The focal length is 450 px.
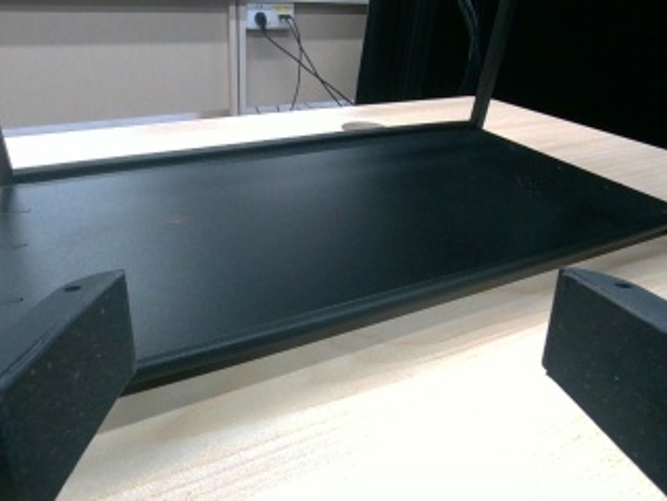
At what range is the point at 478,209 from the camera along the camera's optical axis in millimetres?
306

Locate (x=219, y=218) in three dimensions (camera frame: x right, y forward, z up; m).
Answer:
(-0.068, 0.265, 0.019)

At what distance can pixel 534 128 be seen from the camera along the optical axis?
537 millimetres

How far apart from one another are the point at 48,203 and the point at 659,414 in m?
0.299

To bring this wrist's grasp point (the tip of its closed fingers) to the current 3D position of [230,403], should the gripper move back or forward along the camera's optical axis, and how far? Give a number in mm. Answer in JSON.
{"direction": "forward", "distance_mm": 61}

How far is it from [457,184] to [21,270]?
28.0 centimetres

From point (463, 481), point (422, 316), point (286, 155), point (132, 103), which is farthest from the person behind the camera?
point (132, 103)

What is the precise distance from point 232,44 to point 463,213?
1.348m

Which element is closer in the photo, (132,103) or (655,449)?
(655,449)

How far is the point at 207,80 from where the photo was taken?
1.442 meters

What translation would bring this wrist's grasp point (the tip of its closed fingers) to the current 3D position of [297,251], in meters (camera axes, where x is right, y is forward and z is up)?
(-0.021, 0.127, 0.007)

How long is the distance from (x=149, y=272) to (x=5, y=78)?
136.7 cm

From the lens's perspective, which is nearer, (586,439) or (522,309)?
(586,439)

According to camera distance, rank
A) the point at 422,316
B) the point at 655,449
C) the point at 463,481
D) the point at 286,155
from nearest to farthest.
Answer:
the point at 655,449 → the point at 463,481 → the point at 422,316 → the point at 286,155

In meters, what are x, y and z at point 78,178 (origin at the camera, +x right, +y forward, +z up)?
(-0.174, 0.295, 0.049)

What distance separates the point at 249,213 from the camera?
273 millimetres

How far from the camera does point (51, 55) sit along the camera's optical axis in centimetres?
121.0

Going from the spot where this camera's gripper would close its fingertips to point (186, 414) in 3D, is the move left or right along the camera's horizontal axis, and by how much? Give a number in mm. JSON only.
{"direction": "left", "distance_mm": 58}

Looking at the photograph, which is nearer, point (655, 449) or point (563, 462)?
point (655, 449)

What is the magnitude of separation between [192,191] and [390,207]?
130 millimetres

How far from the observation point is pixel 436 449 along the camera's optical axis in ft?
0.550

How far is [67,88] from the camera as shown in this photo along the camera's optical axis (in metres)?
1.269

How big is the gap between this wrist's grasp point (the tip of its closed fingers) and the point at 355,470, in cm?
8.2

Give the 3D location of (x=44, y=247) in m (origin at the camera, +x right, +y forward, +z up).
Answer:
(-0.149, 0.223, 0.002)

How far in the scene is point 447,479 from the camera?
0.158 meters

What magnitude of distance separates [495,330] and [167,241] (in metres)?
0.175

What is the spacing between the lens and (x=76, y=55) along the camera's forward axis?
48.73 inches
